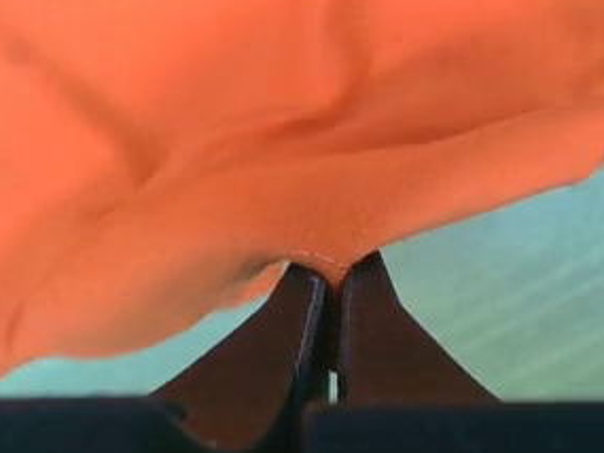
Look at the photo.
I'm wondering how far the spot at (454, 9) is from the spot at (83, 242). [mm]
Looks like 141mm.
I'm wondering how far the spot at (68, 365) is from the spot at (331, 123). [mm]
Looks like 131mm.
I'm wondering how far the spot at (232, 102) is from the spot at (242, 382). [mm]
Looks like 188mm.
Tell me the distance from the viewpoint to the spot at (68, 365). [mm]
Around 308mm.
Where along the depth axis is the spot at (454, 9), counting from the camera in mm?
That's 251mm.
